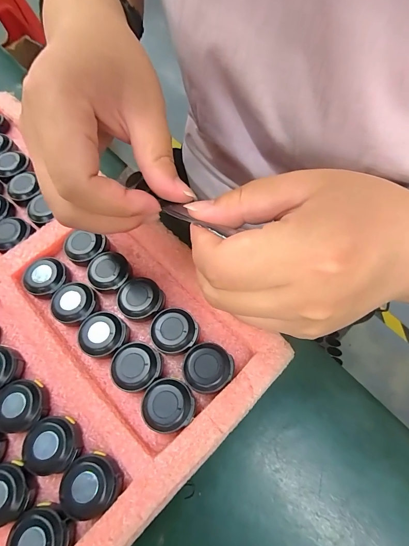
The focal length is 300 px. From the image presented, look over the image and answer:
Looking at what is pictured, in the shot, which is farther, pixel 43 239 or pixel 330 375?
pixel 43 239

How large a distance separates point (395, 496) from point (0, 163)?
1.227ft

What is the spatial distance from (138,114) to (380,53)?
4.80 inches

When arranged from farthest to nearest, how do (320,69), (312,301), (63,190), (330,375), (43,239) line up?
1. (43,239)
2. (330,375)
3. (320,69)
4. (63,190)
5. (312,301)

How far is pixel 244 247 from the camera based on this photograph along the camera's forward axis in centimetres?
11.3

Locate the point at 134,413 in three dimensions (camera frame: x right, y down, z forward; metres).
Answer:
(-0.042, 0.086, 0.180)

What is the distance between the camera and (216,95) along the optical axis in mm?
219

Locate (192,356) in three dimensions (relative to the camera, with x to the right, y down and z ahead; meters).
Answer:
(-0.007, 0.051, 0.180)

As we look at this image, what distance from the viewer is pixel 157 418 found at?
0.17 meters

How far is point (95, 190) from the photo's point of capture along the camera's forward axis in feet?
0.47

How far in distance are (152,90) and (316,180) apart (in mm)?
98

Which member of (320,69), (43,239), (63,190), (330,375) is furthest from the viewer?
(43,239)

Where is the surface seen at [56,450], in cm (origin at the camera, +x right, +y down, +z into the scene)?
(-8.1, 9.9, 16.6)

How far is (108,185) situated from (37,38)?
1459 millimetres

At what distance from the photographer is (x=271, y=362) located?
0.572 ft

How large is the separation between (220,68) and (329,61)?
0.242ft

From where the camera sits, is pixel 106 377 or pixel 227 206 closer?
pixel 227 206

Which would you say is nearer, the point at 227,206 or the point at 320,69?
the point at 227,206

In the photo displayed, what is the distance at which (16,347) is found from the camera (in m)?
0.21

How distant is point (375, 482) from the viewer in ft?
0.53

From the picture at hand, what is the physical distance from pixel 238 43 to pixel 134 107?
0.08 m

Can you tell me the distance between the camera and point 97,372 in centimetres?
19.4

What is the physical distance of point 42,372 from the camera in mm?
199
